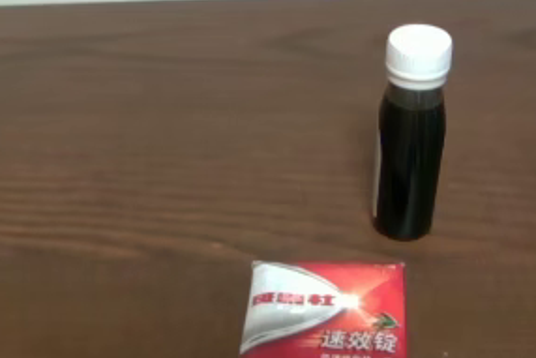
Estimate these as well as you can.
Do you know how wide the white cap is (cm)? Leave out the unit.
3
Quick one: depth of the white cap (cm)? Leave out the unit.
28
